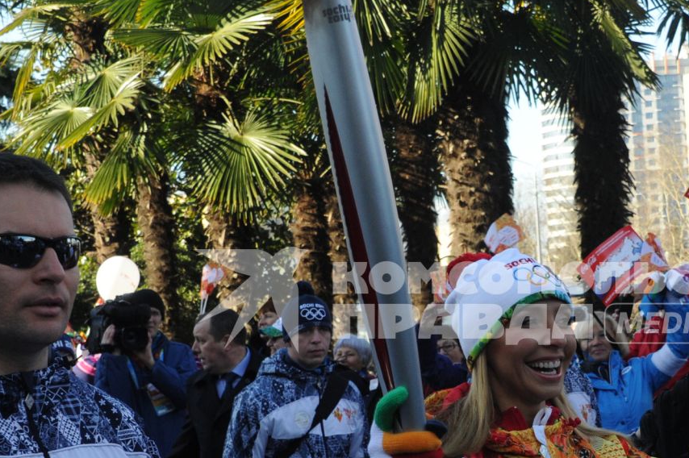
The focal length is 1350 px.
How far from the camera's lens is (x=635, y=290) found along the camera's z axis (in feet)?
31.2

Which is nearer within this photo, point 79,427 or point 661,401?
point 79,427

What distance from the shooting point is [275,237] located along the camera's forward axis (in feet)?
60.5

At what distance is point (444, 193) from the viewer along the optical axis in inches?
588

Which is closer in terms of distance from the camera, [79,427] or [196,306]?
[79,427]

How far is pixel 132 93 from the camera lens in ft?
46.9

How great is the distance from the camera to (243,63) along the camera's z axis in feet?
44.8

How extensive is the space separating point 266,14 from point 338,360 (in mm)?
5752

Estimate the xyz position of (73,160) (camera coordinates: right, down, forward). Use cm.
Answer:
(-303, -76, 1580)

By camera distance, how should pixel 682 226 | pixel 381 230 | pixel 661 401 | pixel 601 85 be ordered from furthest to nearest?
pixel 682 226 > pixel 601 85 > pixel 661 401 > pixel 381 230

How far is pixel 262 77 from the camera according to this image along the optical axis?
1367cm

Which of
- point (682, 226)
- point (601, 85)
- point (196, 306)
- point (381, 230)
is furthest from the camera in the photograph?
point (682, 226)

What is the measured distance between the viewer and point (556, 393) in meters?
2.88

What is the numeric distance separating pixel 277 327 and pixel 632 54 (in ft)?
15.1

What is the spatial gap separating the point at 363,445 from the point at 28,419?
3894 millimetres

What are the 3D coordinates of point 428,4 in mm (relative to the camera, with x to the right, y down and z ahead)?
(716, -1889, 11494)

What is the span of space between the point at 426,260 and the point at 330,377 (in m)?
7.09

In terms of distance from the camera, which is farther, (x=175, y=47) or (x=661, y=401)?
(x=175, y=47)

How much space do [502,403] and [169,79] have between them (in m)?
10.7

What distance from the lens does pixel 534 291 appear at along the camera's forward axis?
2953mm

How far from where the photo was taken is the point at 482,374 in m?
2.91

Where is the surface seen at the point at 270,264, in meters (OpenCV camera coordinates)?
(-0.83, 0.41, 15.58)

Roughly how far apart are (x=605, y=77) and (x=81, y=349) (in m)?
4.90
